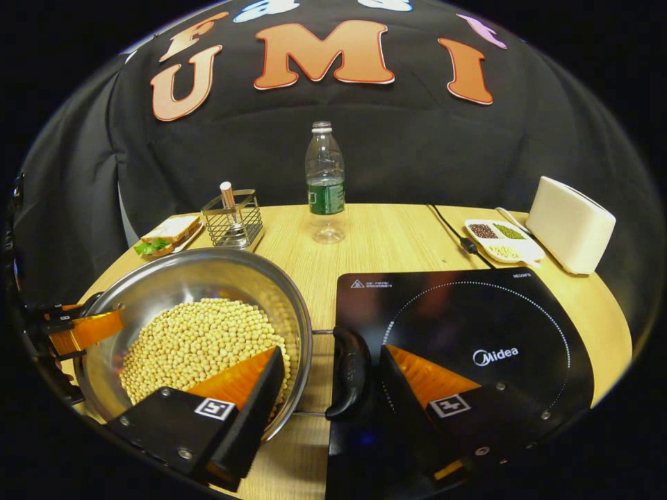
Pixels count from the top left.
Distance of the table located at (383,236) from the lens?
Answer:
41.2 cm.
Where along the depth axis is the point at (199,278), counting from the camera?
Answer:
24.3 cm.
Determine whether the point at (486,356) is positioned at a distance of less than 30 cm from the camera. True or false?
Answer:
True.
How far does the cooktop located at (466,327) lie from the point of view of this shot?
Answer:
16.2 cm.
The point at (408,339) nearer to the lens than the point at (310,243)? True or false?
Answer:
True.
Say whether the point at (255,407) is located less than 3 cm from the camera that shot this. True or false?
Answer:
False.
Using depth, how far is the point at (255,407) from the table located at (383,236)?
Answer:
37.9 cm.
